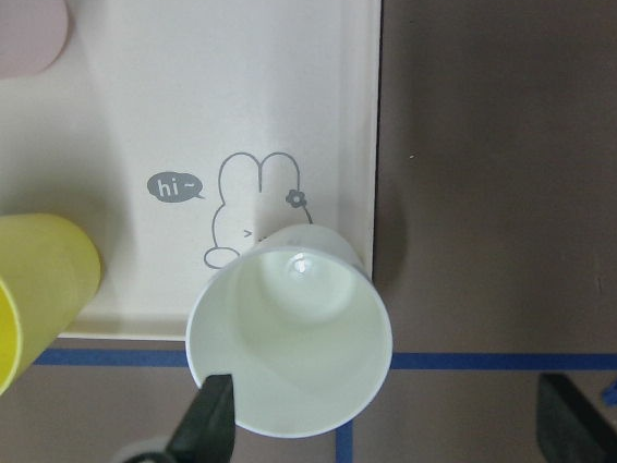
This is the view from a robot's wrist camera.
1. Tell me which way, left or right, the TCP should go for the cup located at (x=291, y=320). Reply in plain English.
Left, as far as I can tell.
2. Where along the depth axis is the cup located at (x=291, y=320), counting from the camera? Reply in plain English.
About 27.4 centimetres from the camera.
